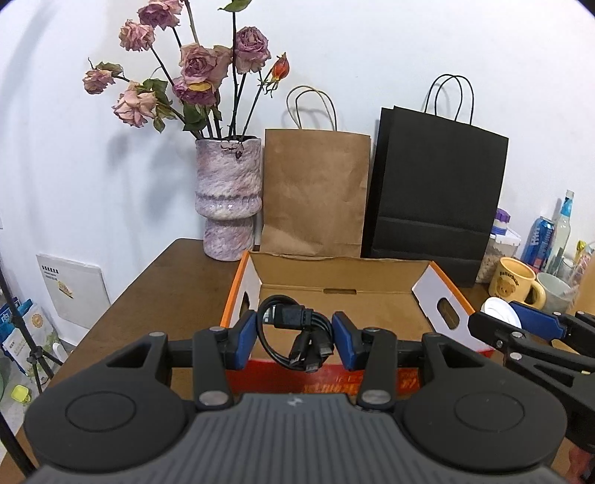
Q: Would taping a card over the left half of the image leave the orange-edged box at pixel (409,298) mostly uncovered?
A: yes
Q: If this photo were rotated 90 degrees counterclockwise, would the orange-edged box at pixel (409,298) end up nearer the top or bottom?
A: top
